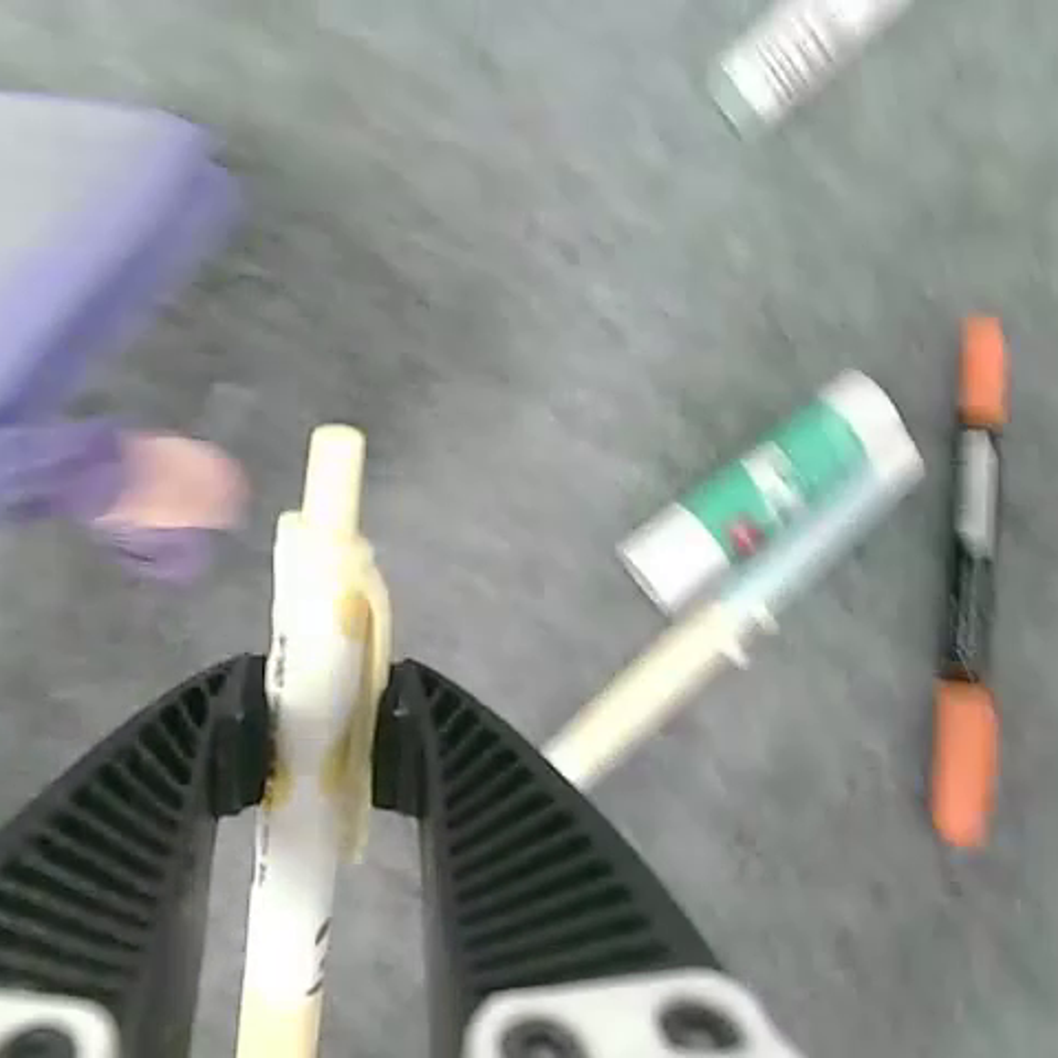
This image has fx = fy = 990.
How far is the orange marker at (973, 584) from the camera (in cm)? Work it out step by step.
True span ≈ 14.8 cm
Edges: (959, 847), (988, 319)
Span in the image = √((988 − 959)² + (847 − 319)²) = 529 px
Depth = focal length × true span ÷ span in the image = 990 × 14.8 ÷ 529 = 27.7 cm
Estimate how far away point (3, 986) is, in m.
0.078
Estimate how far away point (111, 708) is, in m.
0.291
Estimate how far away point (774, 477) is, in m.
0.271
